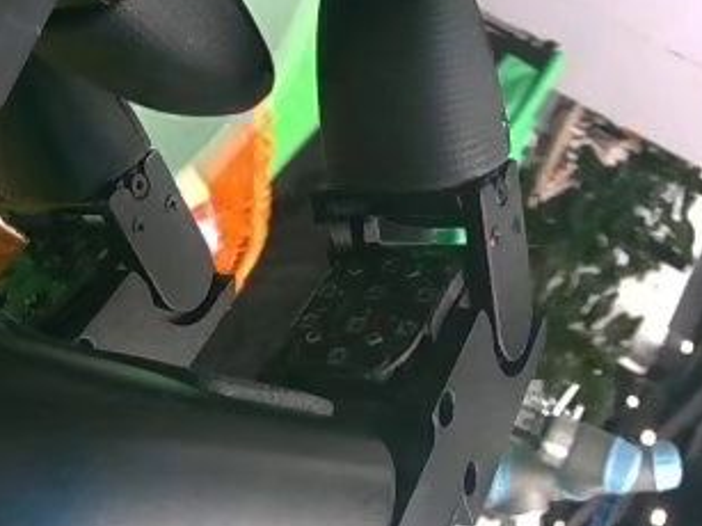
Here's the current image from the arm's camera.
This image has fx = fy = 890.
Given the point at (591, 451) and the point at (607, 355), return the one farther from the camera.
the point at (607, 355)
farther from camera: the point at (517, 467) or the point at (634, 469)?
the point at (517, 467)
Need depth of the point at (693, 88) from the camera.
roughly 2.64m
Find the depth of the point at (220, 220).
roughly 0.55m
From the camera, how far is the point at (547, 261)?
roughly 4.43m
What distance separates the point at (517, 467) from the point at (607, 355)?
roughly 3.34m
